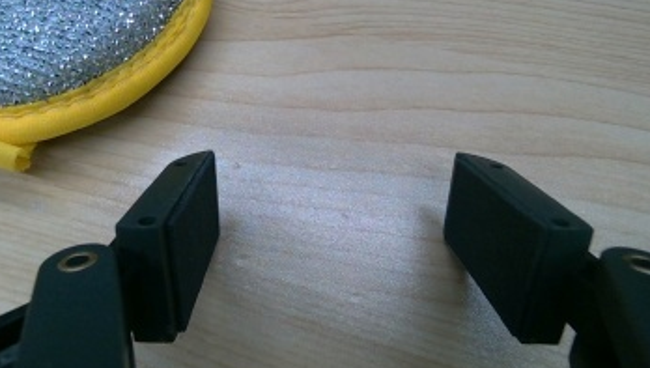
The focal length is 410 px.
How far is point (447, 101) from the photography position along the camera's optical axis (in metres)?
0.13

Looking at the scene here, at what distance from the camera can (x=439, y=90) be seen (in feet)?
0.44

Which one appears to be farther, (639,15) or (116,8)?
(639,15)

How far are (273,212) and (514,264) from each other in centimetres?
6.0

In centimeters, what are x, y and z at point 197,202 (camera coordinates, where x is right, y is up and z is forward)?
(-2.5, -0.4, 7.7)

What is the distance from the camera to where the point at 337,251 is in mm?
107

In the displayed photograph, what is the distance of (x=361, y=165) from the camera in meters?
0.12

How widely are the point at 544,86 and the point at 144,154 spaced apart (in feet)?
0.42

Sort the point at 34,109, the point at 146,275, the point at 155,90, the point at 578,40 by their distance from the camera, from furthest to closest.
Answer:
1. the point at 578,40
2. the point at 155,90
3. the point at 34,109
4. the point at 146,275

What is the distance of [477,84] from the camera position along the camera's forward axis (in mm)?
135

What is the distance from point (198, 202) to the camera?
0.08 metres

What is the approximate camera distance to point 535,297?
70 mm

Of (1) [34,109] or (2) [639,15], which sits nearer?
(1) [34,109]

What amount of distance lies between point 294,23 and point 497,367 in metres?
0.12

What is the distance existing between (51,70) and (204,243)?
63 mm

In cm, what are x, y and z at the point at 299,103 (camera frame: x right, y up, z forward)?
(-0.8, 2.5, 12.7)

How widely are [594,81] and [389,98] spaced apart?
0.07 m

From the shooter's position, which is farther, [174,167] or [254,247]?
[254,247]

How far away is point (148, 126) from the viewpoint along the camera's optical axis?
0.12 metres

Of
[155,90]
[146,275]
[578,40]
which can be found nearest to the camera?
[146,275]

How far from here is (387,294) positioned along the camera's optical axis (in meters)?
0.10

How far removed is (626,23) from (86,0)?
0.593 ft

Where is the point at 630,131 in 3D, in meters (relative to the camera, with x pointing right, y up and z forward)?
(0.094, 0.016, 0.130)
